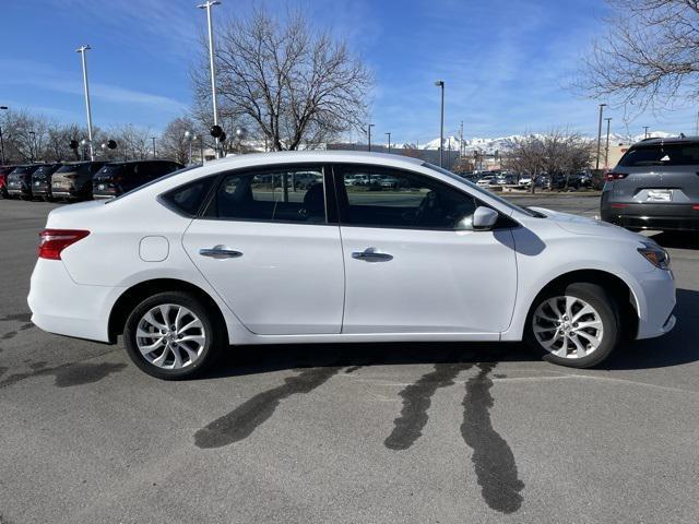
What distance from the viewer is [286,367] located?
14.1 feet

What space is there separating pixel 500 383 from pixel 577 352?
0.70m

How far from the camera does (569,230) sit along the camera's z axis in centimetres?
404

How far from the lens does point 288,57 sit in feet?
78.7

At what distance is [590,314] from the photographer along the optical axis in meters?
4.06

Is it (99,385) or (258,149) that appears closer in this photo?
(99,385)

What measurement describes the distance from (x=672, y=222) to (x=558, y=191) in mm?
36625

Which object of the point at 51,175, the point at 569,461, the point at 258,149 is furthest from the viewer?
the point at 258,149

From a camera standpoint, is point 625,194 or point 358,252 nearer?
point 358,252

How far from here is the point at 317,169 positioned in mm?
4023

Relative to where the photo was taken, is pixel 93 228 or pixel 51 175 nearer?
pixel 93 228

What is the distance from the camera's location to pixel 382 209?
4164 millimetres

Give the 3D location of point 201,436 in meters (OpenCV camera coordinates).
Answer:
(-0.89, 1.05, 3.22)

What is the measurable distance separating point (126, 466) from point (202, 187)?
197cm

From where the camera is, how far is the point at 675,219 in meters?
8.39

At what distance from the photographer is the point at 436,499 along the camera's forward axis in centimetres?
260

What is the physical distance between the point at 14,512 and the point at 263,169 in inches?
101

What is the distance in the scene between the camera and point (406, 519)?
2.45 meters

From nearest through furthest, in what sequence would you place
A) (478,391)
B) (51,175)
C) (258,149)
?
(478,391)
(51,175)
(258,149)

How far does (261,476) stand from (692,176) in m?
8.22

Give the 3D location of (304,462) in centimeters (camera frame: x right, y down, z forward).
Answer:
(-25, 110, 294)

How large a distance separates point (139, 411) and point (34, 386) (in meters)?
1.01

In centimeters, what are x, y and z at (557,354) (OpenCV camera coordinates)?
(161, 71, 415)
